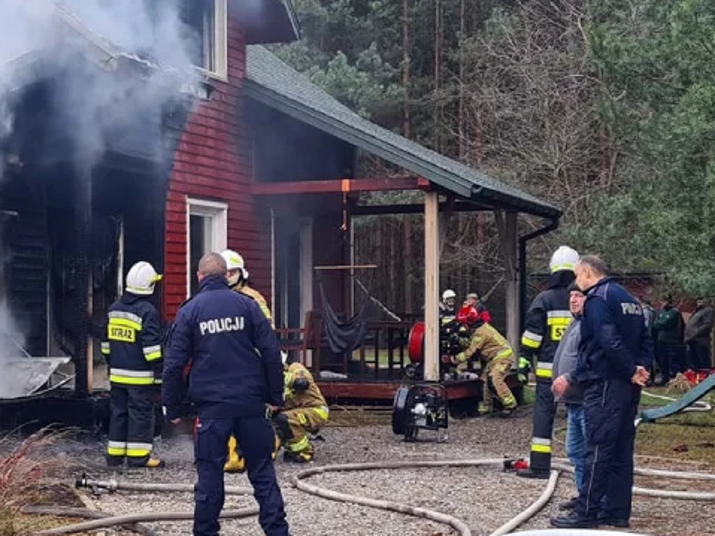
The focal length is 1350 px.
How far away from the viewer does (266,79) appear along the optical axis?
61.0ft

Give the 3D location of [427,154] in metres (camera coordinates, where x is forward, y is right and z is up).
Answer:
(17.35, 0.87, 1.43)

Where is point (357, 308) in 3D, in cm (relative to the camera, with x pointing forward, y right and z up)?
(2139, -1, -63)

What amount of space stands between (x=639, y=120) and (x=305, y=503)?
41.6 feet

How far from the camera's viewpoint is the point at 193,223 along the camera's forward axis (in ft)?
54.4

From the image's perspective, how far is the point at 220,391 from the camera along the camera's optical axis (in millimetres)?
7288

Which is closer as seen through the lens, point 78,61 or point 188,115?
point 78,61

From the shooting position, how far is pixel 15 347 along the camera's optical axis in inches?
533

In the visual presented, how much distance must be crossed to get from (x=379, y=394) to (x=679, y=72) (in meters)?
5.14

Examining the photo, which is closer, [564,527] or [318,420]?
[564,527]

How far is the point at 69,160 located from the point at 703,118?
5.74 meters

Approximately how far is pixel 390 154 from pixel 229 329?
929 cm

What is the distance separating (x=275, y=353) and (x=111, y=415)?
3.52 meters

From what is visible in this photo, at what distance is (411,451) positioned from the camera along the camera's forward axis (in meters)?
12.1

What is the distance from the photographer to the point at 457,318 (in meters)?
17.9

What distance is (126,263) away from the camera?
13.3 m

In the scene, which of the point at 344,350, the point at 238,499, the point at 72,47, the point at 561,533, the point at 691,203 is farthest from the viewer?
the point at 344,350

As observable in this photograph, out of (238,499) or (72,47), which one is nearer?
(238,499)

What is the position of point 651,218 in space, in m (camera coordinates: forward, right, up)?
(13.72, 2.85, 0.48)

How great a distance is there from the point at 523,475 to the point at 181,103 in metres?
5.64

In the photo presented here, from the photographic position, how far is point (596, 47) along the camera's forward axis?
14668 millimetres

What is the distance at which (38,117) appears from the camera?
1193cm

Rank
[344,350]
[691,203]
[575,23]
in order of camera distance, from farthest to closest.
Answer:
[575,23], [344,350], [691,203]
